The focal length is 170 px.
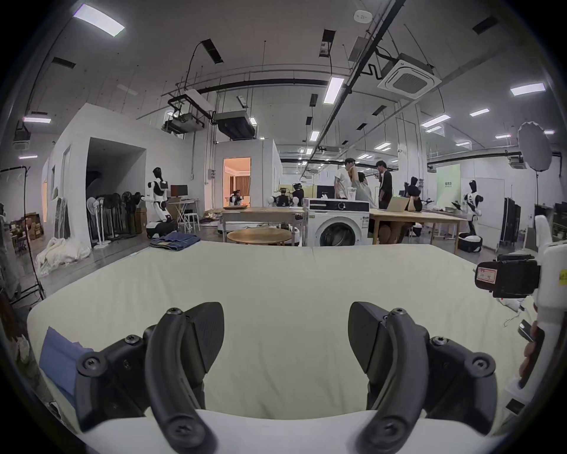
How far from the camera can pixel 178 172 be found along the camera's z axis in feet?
16.10

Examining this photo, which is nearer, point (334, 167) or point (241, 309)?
point (241, 309)

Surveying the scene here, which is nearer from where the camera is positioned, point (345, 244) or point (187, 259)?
point (187, 259)

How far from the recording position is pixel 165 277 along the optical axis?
1.664ft

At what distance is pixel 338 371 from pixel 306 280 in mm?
375

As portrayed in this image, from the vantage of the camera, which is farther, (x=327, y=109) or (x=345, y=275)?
(x=327, y=109)

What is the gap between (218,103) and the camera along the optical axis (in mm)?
4939

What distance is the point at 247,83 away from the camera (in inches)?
119.00

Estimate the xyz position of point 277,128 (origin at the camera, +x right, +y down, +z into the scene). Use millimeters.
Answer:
(-326, -5389, 8188)

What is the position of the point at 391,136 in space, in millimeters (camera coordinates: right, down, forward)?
(4841, -4105, 5837)

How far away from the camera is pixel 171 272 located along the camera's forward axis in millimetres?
555

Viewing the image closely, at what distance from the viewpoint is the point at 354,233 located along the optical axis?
58.48 inches

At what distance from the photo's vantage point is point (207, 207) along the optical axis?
228.10 inches

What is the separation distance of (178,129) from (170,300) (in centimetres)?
653.0

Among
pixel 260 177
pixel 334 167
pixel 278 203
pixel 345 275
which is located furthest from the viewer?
pixel 334 167

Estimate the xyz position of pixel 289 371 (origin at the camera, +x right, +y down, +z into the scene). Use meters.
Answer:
(0.011, 0.256, 0.226)

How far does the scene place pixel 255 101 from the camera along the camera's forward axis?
19.417ft

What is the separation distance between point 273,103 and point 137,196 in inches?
255.97

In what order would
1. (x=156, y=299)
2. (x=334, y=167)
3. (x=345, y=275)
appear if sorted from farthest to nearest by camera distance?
(x=334, y=167)
(x=345, y=275)
(x=156, y=299)

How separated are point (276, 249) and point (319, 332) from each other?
66.3 centimetres

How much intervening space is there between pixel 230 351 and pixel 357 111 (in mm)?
9231

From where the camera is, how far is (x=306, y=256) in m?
0.85

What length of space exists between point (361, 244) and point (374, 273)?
0.97m
